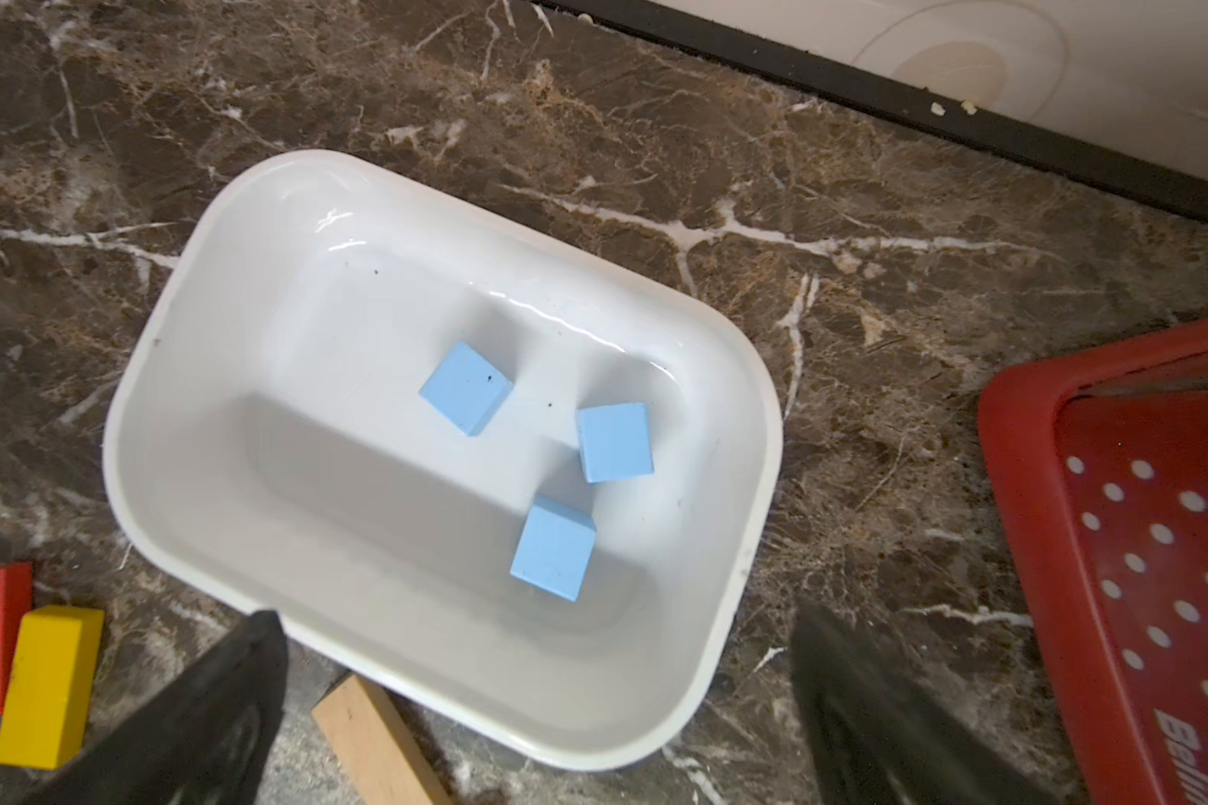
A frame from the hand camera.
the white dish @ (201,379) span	0.245 m
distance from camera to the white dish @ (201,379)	0.232 m
